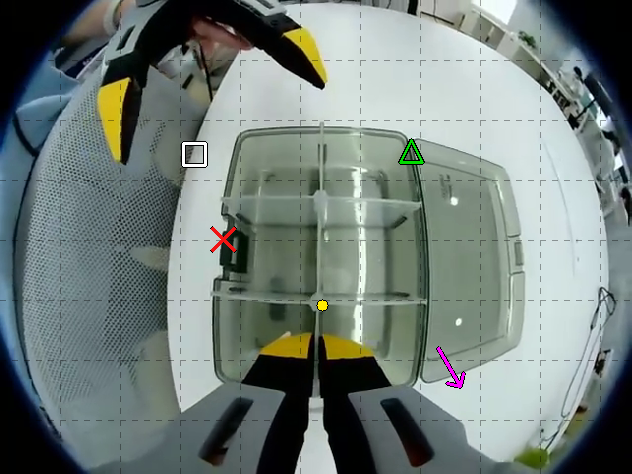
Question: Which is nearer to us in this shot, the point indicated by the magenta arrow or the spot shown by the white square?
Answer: The point indicated by the magenta arrow

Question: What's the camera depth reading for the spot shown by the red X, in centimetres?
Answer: Approx. 11.2 cm

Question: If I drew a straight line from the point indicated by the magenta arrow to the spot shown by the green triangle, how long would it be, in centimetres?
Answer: Approx. 20.6 cm

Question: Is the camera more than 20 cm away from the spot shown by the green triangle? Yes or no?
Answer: No

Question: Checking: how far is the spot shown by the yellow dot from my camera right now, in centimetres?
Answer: Approx. 10.1 cm

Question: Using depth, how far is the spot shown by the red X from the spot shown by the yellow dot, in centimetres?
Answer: Approx. 6.7 cm

